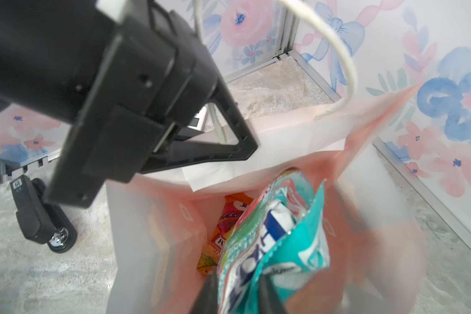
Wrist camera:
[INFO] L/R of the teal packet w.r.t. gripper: right
